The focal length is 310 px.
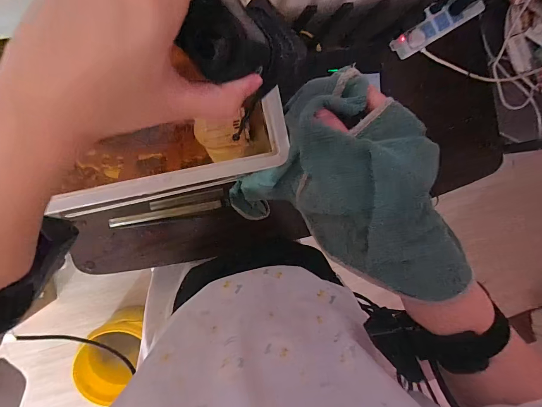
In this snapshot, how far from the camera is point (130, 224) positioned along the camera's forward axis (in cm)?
61.5

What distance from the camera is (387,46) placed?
69.0 centimetres

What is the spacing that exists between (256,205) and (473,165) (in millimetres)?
590

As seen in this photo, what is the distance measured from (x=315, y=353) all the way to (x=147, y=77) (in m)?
0.27

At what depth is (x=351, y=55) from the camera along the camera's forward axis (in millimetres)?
676

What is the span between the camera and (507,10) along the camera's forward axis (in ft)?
2.30

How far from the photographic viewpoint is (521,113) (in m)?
0.84

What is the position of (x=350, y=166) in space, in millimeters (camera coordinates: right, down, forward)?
(55, -26, 219)

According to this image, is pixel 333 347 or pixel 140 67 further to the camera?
pixel 333 347

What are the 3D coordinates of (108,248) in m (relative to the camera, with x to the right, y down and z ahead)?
(-0.331, 0.092, 0.612)

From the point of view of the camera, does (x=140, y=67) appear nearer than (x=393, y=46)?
Yes

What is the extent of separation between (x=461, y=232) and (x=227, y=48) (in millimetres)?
981

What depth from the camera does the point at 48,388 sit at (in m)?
1.07

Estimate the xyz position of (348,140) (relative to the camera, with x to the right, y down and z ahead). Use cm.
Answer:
(5.3, -4.4, 21.6)

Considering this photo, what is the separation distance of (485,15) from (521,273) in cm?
63.3

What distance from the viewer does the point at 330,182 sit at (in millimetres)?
232

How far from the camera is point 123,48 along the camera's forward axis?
13.8 centimetres

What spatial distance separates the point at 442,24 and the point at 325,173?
2.206 feet

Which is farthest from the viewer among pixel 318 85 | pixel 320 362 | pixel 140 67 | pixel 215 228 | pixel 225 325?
pixel 215 228

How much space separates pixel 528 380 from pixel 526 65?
2.561ft

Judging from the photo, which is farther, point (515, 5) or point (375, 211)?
point (515, 5)

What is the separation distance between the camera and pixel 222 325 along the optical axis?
31.2cm

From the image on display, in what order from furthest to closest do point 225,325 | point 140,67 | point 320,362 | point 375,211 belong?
point 225,325, point 320,362, point 375,211, point 140,67
